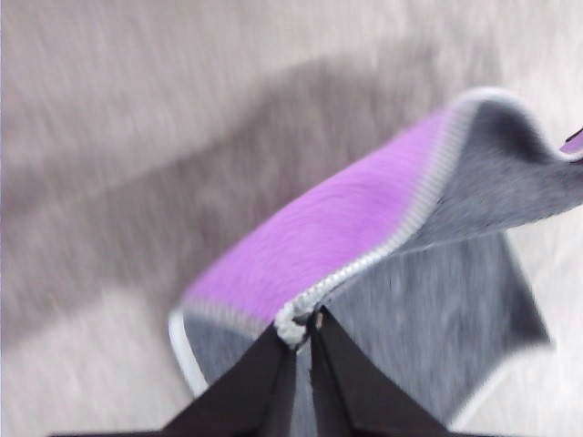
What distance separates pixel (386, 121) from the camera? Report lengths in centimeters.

23.2 centimetres

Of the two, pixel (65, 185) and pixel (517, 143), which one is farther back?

pixel (517, 143)

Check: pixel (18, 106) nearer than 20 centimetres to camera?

yes

